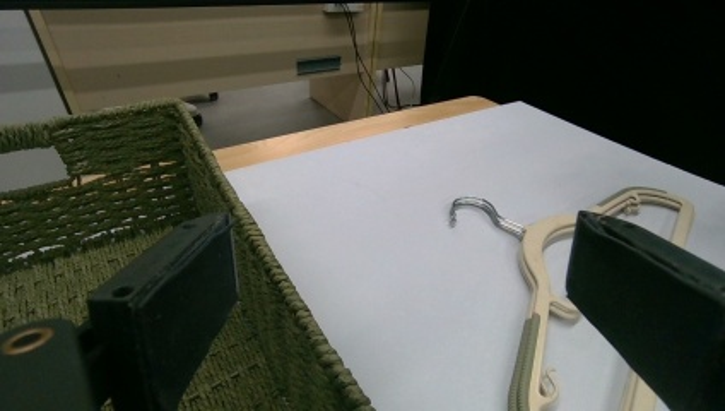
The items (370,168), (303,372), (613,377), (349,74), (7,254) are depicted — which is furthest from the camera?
(349,74)

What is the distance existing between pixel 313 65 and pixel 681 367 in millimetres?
1647

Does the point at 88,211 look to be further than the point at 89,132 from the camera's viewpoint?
Yes

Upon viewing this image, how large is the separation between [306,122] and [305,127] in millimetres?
64

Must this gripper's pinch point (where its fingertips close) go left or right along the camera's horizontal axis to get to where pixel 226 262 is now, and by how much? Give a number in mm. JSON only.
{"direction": "left", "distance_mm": 42}

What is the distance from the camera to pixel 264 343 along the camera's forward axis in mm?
242

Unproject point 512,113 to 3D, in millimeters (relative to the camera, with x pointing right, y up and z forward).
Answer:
(267, 164, 663)

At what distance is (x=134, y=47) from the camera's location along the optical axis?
3.895 ft

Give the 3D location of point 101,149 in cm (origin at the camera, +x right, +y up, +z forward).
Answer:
(-20.7, 4.4, 29.2)

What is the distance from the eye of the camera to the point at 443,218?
1.326 ft

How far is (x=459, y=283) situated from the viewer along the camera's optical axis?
329mm

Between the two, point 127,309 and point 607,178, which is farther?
point 607,178

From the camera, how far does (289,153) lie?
1.730 feet

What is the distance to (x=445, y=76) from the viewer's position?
1512mm

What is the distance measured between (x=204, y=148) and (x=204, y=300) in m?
0.193

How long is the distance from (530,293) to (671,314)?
0.917ft

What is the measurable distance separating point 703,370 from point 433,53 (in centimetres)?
161.2

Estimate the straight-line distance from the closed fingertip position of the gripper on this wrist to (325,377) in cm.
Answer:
6.5

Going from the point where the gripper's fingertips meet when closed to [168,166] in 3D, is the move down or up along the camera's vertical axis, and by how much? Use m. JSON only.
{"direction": "up", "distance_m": 0.042}

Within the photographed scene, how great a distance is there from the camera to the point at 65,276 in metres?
0.293

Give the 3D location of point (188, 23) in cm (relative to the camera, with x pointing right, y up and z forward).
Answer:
(-58.3, 61.0, 123.3)

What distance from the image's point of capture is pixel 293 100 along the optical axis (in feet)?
7.163

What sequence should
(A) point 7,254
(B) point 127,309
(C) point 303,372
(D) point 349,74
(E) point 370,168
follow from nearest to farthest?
(B) point 127,309
(C) point 303,372
(A) point 7,254
(E) point 370,168
(D) point 349,74

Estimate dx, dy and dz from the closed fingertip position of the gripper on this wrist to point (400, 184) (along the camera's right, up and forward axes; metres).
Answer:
(0.036, 0.033, 0.338)

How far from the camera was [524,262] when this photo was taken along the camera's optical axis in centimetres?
34.9

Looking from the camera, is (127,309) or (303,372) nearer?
(127,309)

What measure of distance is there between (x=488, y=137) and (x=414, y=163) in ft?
0.510
